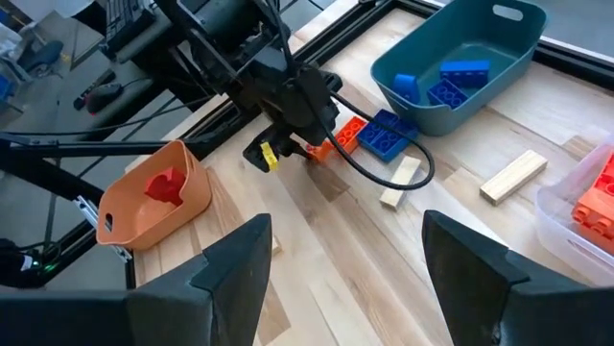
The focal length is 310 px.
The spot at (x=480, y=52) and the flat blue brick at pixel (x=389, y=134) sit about 8.1 in from each other.
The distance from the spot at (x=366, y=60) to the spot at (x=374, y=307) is 17.9 in.
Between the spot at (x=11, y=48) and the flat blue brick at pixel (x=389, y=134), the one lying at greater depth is the spot at (x=11, y=48).
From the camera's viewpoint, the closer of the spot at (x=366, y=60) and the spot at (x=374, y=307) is the spot at (x=374, y=307).
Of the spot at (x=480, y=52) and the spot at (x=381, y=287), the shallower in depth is the spot at (x=381, y=287).
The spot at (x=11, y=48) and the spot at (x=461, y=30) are 215.9 in apart.
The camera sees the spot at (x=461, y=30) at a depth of 19.7 in.
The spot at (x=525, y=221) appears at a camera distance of 13.6 in.
